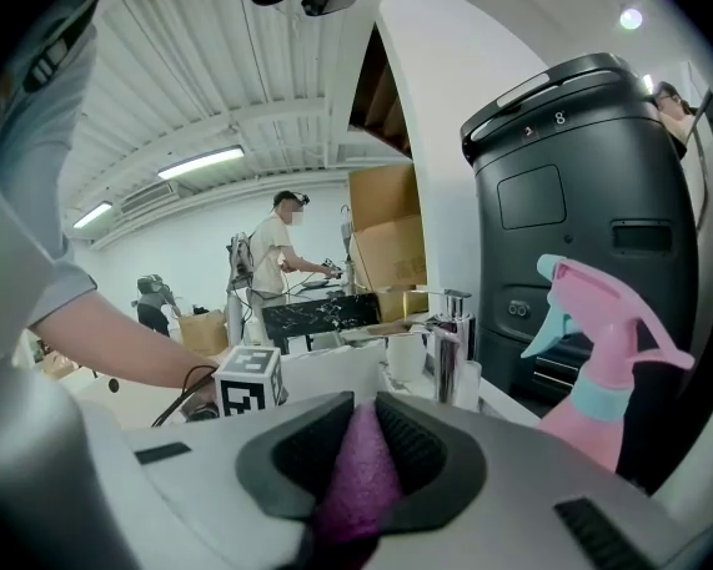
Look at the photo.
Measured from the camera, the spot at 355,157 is 265.7 centimetres away.
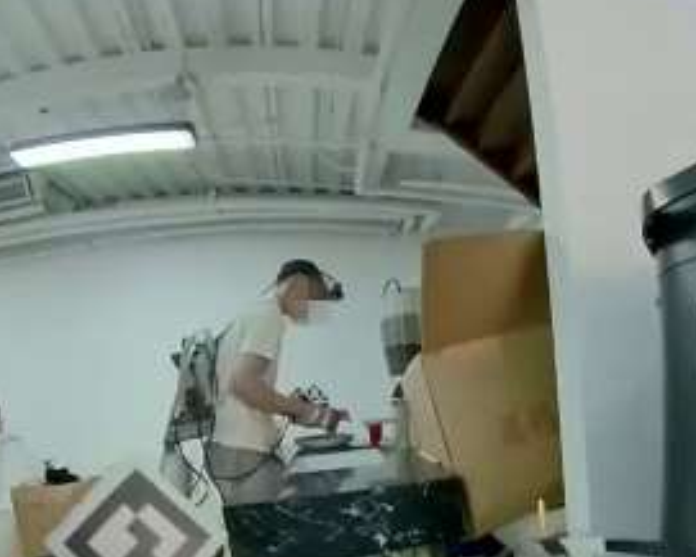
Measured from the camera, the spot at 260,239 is 363.3 centimetres away.
